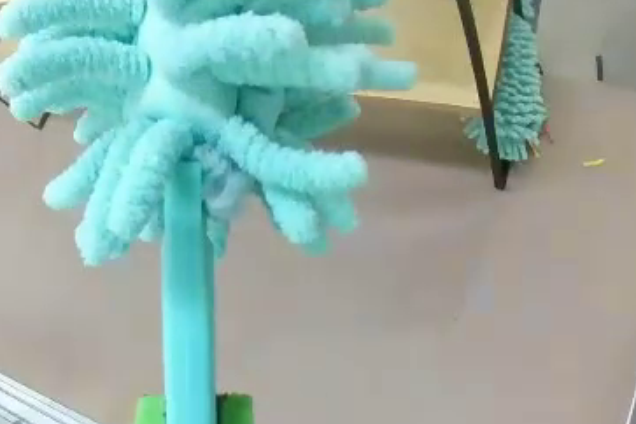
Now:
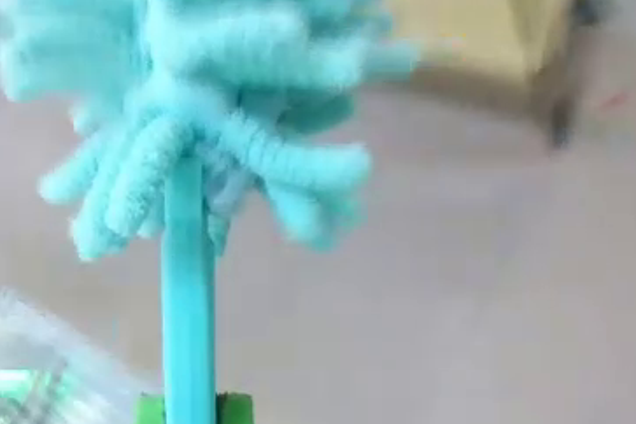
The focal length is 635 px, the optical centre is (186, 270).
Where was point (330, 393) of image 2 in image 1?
out of view
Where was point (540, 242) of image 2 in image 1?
[498, 273]
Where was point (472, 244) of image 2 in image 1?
[434, 282]
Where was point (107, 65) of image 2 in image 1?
moved
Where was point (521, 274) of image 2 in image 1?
[483, 303]
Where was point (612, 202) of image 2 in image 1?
[560, 230]
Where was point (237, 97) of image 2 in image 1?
moved
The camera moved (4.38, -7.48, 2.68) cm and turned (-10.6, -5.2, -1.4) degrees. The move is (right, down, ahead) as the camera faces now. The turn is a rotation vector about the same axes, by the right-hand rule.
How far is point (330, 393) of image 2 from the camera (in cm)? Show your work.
In image 1: out of view, so can't triangulate
Estimated depth ~ 68.2 cm
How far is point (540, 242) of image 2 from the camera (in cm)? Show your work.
In image 1: (498, 273)
Lens distortion: too large to triangulate
Estimated depth ~ 57.6 cm
